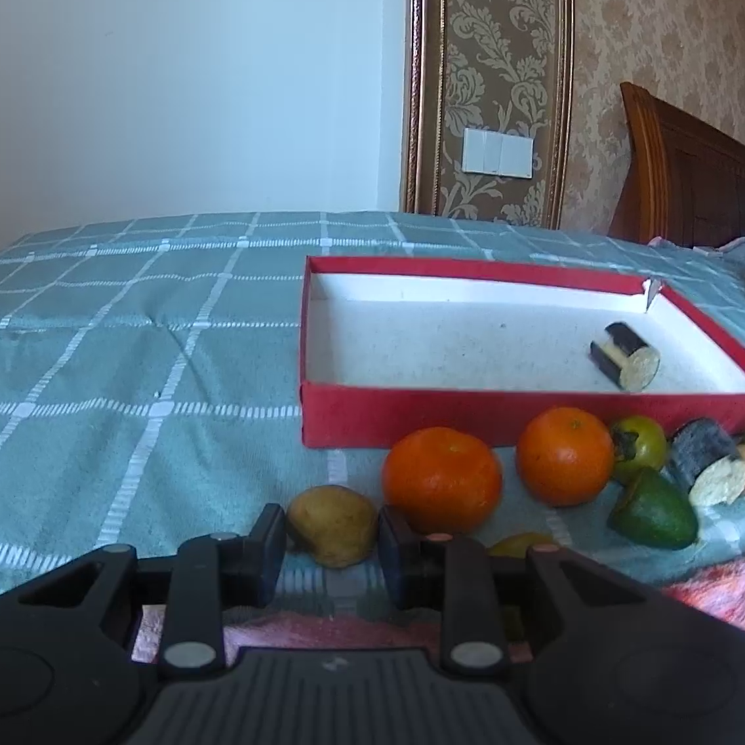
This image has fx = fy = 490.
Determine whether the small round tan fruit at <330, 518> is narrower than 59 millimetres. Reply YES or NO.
YES
